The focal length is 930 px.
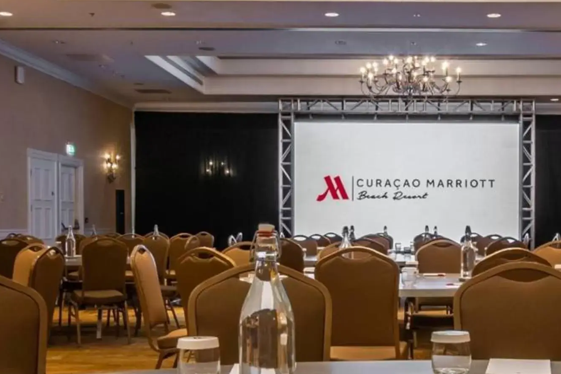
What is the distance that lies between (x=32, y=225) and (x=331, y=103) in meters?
6.19

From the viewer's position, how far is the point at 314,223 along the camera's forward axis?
1749cm

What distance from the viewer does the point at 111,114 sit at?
691 inches

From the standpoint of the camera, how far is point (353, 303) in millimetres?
4243

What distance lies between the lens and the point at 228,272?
9.45ft

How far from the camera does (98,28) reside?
11255mm

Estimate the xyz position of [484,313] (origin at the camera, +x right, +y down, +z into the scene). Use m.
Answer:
(0.62, 0.38, 2.80)

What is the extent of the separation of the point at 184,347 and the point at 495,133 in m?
15.9

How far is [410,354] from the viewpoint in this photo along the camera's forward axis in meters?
4.70

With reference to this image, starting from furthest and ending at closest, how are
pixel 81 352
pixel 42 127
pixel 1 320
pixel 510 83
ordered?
pixel 510 83, pixel 42 127, pixel 81 352, pixel 1 320

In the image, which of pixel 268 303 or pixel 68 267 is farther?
pixel 68 267

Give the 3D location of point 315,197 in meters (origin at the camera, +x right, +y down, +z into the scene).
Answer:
(0.67, 0.20, 17.47)

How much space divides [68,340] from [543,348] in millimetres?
6467

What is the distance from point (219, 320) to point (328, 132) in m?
14.7

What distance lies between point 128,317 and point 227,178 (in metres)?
8.51

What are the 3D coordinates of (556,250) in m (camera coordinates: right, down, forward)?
(1.88, 0.44, 6.24)

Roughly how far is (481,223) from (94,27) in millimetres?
8727

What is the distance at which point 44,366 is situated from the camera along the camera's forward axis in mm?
2395

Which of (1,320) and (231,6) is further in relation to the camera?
(231,6)

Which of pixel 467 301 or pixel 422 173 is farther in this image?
pixel 422 173

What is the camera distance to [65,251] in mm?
9413

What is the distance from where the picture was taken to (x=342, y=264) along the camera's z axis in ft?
14.0

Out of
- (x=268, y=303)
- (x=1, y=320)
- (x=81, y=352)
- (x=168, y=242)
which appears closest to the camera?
(x=268, y=303)
